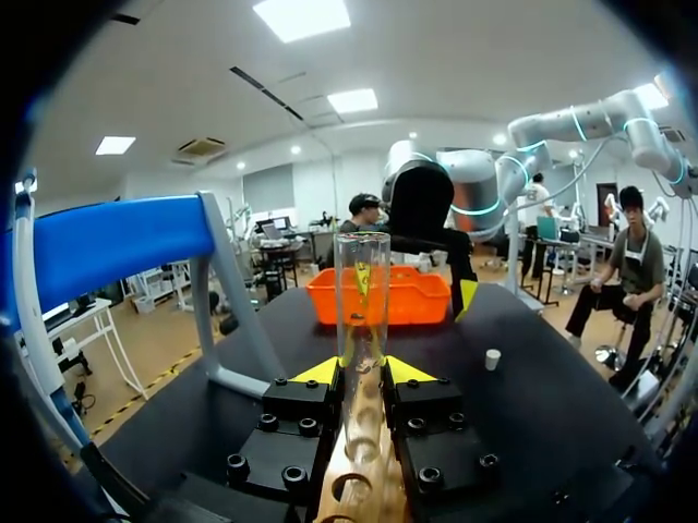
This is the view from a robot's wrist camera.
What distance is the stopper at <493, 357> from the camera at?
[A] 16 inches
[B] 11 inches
[B] 11 inches
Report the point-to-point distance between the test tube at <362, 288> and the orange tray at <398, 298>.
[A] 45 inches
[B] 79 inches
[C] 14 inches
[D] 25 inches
[C] 14 inches
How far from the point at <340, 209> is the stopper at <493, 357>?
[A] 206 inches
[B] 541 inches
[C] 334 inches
[A] 206 inches
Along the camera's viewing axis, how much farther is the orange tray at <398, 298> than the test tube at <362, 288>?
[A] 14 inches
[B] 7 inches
[A] 14 inches
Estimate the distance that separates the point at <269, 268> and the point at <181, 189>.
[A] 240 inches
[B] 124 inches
[B] 124 inches
